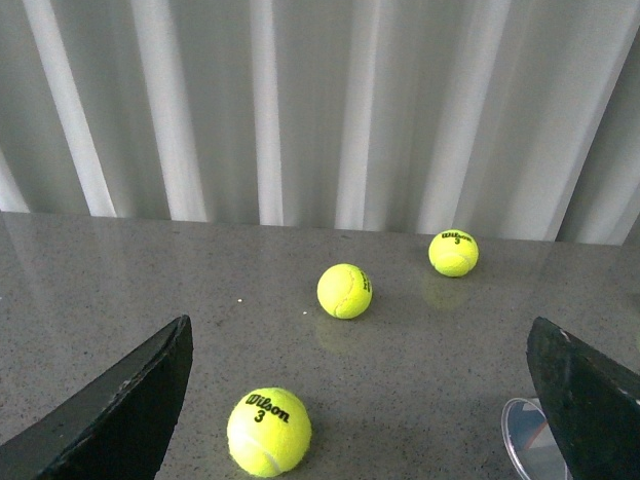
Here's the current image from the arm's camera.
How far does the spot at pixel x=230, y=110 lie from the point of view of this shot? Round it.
The distance between the lens and the spot at pixel x=230, y=110 is 64 cm.
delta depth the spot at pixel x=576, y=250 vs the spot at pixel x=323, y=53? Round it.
The depth of the spot at pixel x=576, y=250 minus the depth of the spot at pixel x=323, y=53 comes out to 12 cm.
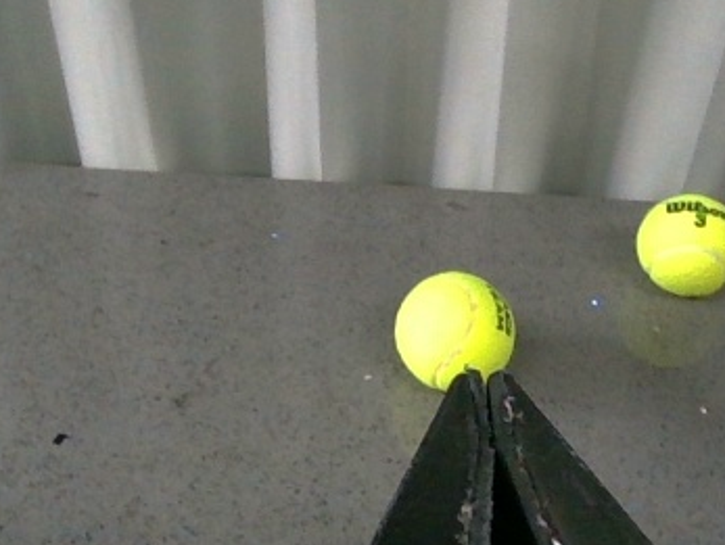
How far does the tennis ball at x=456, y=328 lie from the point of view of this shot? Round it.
The distance between the lens and the tennis ball at x=456, y=328 is 44 cm.
